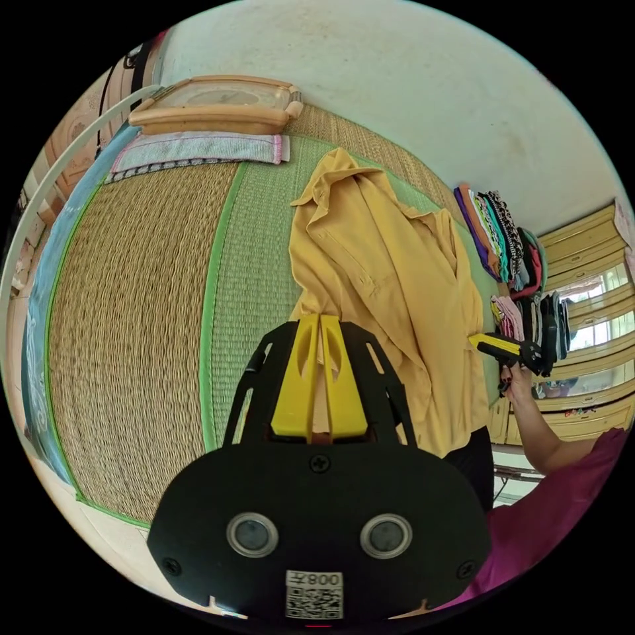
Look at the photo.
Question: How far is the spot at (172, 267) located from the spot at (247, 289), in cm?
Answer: Taking depth into account, the spot at (172, 267) and the spot at (247, 289) are 11.1 cm apart.

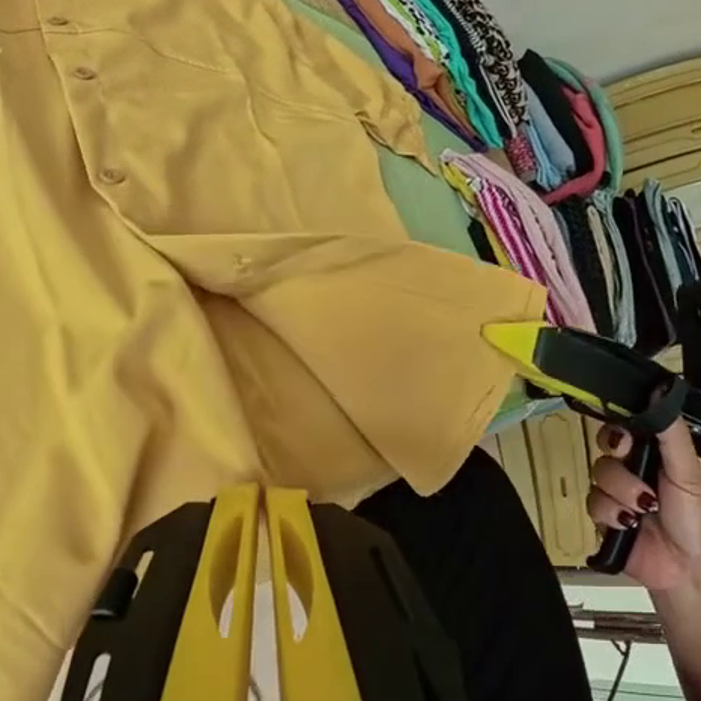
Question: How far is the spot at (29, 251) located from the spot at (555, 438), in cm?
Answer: Taking depth into account, the spot at (29, 251) and the spot at (555, 438) are 205.4 cm apart.

